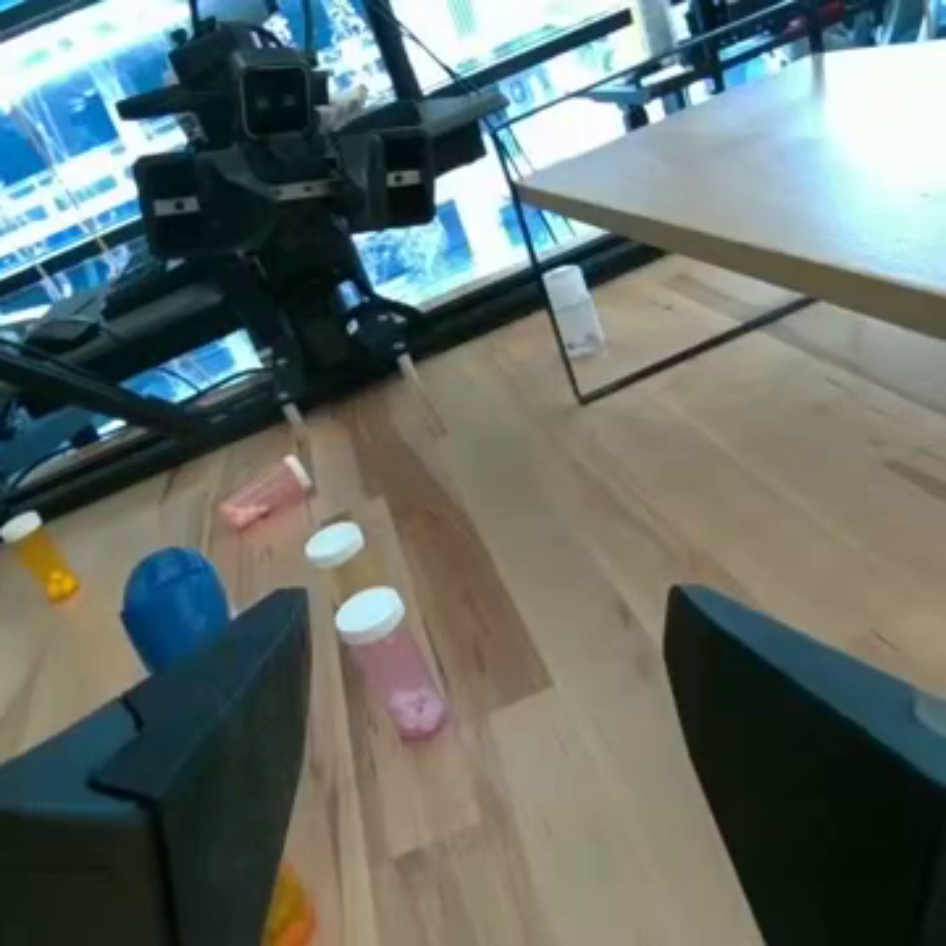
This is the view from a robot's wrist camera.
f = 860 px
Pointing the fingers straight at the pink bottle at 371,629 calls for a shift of 3.0cm left and 11.1cm down.
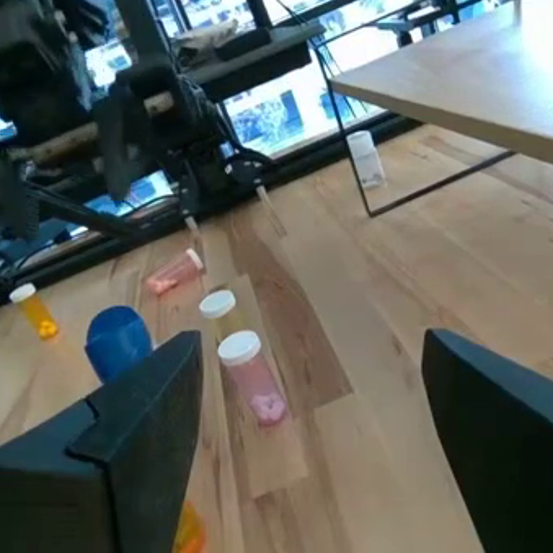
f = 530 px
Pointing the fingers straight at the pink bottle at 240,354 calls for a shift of 3.0cm left and 11.0cm down.
